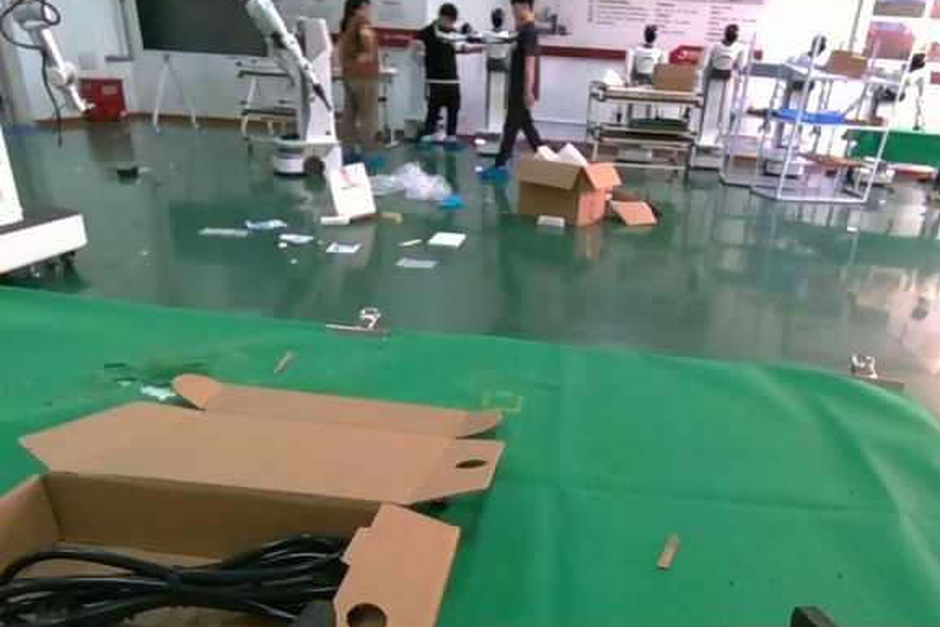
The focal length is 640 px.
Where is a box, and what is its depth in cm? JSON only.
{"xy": [562, 189], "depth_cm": 405.3}
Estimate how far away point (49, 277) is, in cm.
280.2
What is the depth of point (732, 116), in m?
5.27
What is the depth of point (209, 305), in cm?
271.6
